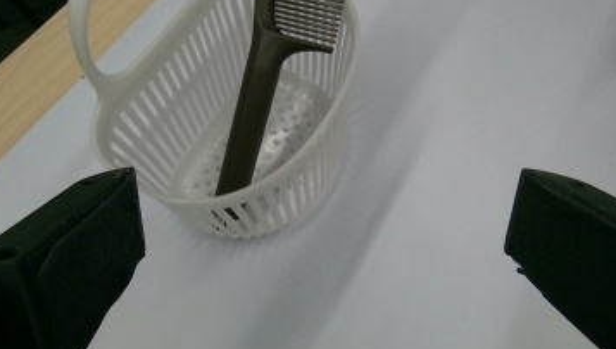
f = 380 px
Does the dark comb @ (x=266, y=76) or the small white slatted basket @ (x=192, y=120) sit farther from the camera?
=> The small white slatted basket
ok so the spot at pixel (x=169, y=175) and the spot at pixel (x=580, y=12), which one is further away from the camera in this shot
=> The spot at pixel (x=580, y=12)
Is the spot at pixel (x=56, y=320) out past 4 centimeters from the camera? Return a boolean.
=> True
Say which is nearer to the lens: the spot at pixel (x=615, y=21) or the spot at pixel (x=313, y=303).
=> The spot at pixel (x=313, y=303)
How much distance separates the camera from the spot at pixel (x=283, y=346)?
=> About 20.4 centimeters
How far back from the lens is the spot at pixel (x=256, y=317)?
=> About 21.0 centimeters
